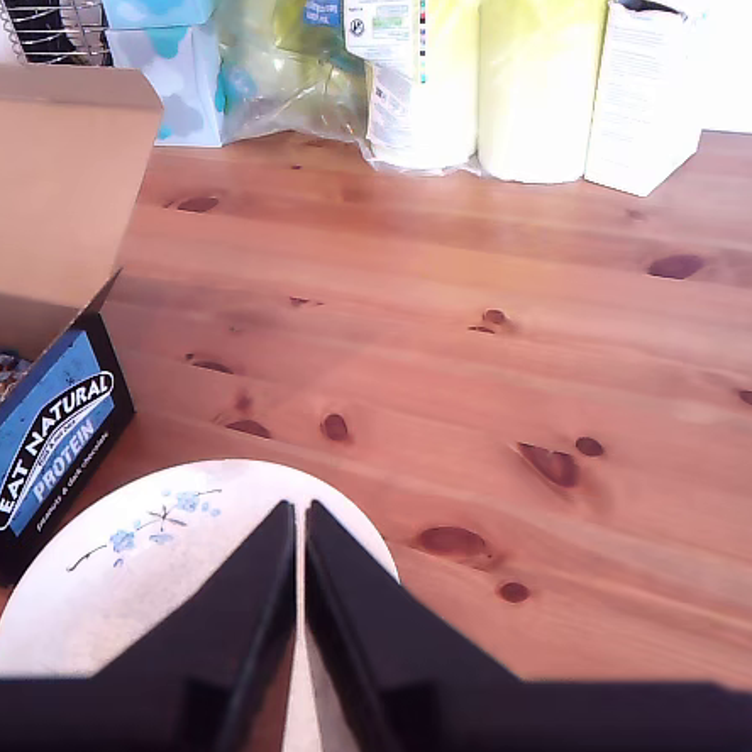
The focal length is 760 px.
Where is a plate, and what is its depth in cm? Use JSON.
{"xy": [138, 552], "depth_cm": 41.5}
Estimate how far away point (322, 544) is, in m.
0.111
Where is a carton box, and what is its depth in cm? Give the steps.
Location: (646, 117)
Endpoints: (600, 66), (701, 80)
Apparent size = √((701 − 600)² + (80 − 66)²) = 102 px
Physical size ≈ 8.0 cm
Depth = focal length × physical size / apparent size = 760 × 8.0 / 102 = 59.6 cm
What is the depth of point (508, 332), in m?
0.527
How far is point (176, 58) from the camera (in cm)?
74.9
